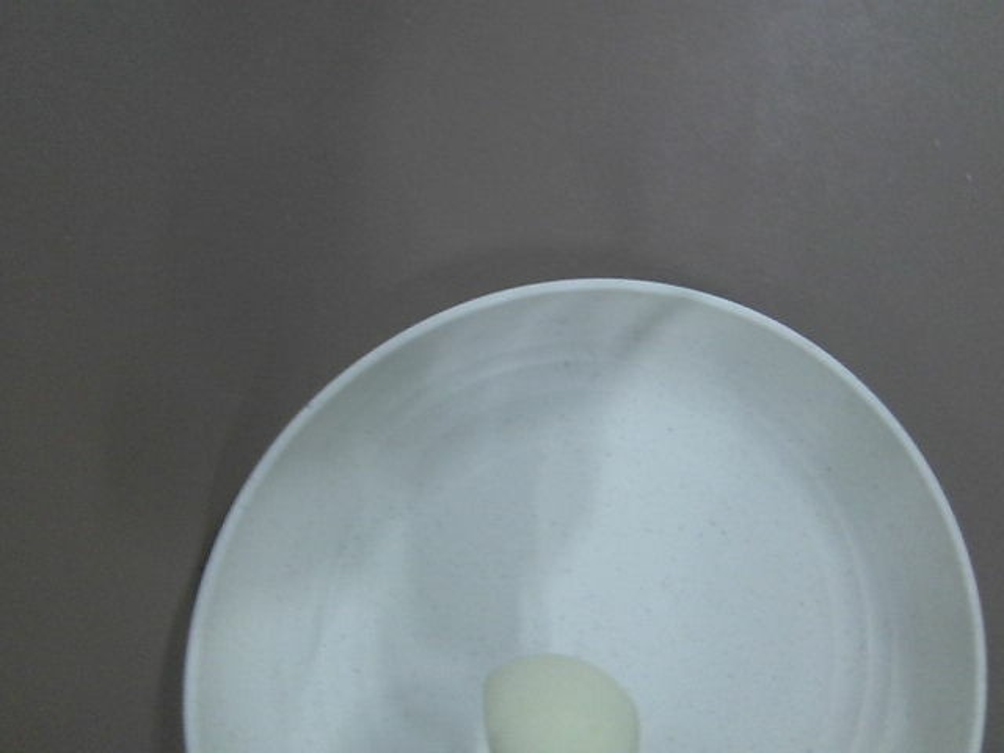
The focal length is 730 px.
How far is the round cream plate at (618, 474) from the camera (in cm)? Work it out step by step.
True span ≈ 18.5 cm
Edge pixels: (229, 516), (951, 516)
Apparent span = 951 - 229 = 722 px
Distance = focal length * true span / apparent span = 730 * 18.5 / 722 = 18.7 cm
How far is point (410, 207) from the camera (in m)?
0.209
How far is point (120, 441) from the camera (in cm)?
19.8
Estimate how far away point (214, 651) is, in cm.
17.2
